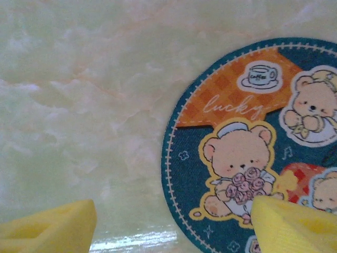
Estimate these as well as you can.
- How close are the fingertips to the round teal bear-print coaster seen at column 247, row 158, distance-wise?
- ~3.2 in
